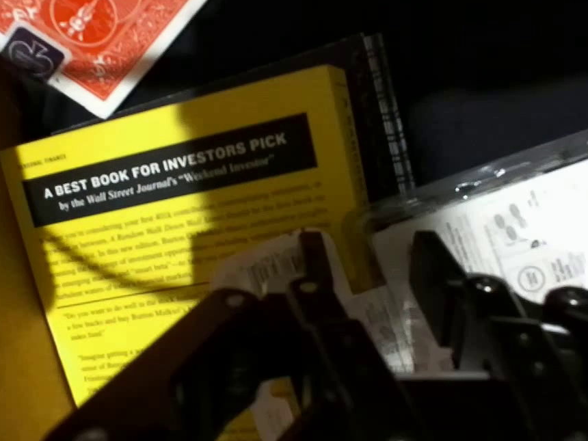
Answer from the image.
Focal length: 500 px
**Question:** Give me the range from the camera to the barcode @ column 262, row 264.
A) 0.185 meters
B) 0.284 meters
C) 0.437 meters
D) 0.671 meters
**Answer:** A

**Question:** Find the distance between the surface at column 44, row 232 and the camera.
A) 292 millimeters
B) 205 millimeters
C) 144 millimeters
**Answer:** B

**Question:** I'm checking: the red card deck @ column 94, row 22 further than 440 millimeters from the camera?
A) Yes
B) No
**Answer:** B

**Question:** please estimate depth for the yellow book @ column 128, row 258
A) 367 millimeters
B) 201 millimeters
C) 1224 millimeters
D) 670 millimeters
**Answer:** B

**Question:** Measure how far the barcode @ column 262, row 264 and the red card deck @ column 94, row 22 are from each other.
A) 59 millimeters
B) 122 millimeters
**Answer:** B

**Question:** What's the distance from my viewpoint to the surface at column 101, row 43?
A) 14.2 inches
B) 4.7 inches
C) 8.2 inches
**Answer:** C

